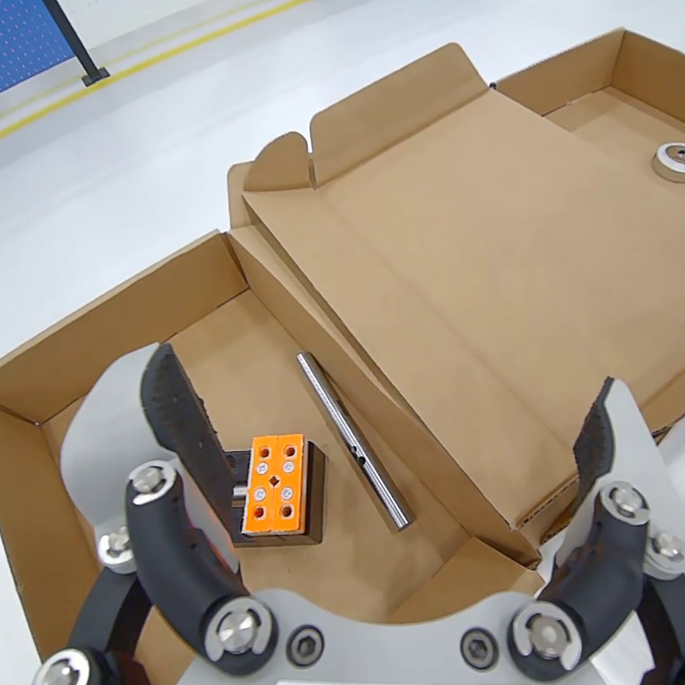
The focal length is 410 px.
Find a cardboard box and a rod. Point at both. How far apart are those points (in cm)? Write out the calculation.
Cardboard box: at (523, 277), depth ≈ 28.9 cm
Rod: at (356, 443), depth ≈ 28.5 cm
Gap in the image plane ≈ 16.5 cm
Depth gap = 28.9 - 28.5 = 0.4 cm
Straight-line distance = sqrt(gap in the image plane^2 + depth gap^2) = sqrt(16.5^2 + 0.4^2) = 16.5 cm
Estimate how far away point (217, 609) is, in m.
0.066
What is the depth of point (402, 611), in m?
0.230
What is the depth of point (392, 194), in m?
0.345
